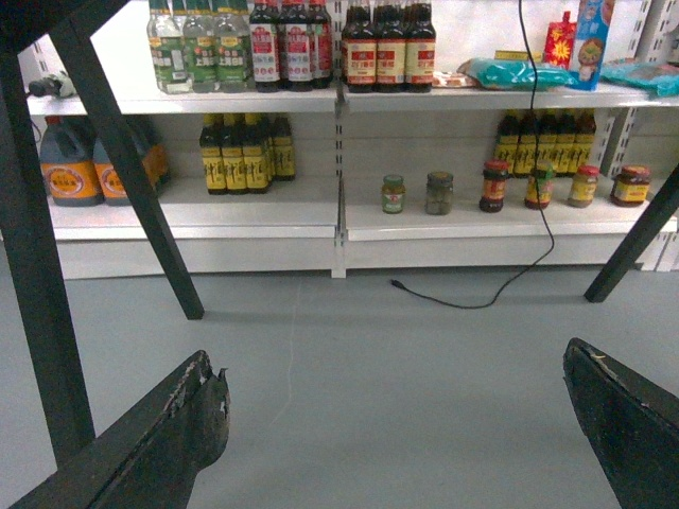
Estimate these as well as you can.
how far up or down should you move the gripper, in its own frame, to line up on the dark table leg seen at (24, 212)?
9.7 centimeters down.
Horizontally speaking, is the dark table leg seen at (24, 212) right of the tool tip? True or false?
False.
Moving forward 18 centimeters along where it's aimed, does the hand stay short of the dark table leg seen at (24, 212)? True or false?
True.
